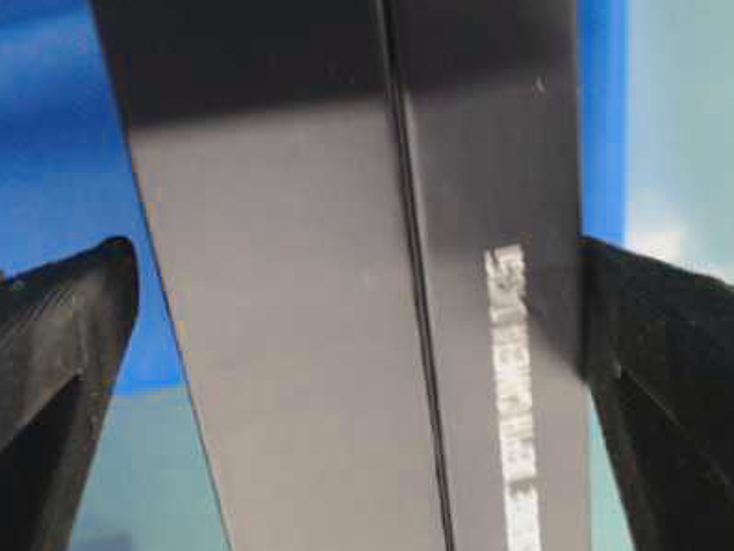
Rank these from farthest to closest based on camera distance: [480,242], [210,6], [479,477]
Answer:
1. [479,477]
2. [480,242]
3. [210,6]

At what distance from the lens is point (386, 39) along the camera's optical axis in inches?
5.07

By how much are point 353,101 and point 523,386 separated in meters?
0.049

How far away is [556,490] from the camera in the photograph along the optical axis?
17.0 centimetres

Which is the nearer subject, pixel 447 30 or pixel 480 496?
pixel 447 30

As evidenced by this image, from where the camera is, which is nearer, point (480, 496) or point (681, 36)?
point (480, 496)

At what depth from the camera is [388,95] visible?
0.133 metres

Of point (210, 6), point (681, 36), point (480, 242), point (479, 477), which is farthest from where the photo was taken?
point (681, 36)

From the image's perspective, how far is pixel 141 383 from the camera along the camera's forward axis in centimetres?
26.4

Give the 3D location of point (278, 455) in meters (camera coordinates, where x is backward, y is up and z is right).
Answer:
(-0.160, -0.024, -0.012)

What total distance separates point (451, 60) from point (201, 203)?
33 millimetres

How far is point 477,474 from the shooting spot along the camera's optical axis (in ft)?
0.544

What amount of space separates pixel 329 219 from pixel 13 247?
0.121 metres

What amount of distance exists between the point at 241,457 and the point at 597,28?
0.374 feet

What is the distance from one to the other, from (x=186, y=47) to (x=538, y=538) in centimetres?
9.1

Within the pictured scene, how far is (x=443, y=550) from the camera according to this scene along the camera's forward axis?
0.570 feet

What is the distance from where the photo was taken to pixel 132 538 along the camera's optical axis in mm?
294

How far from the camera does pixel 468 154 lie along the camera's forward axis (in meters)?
0.138

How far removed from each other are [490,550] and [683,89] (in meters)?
0.105

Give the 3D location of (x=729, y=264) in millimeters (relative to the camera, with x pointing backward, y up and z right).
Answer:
(-260, 2, 79)

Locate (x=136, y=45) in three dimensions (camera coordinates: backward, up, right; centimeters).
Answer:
(-12.5, 2.5, -2.5)

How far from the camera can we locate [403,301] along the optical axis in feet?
0.487

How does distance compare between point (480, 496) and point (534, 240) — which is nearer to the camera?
point (534, 240)
